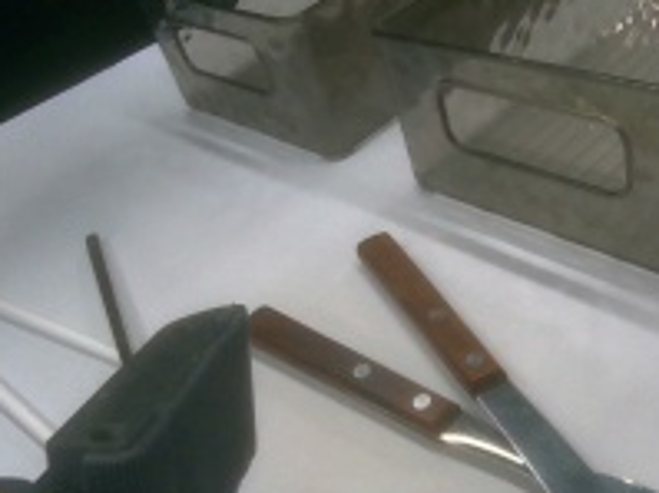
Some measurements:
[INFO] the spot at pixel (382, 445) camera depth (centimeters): 22.9
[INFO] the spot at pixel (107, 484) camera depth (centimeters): 6.5
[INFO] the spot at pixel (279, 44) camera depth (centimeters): 34.6
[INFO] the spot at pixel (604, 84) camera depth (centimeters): 21.6
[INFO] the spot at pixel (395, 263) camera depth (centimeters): 28.3
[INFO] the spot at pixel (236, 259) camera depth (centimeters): 33.4
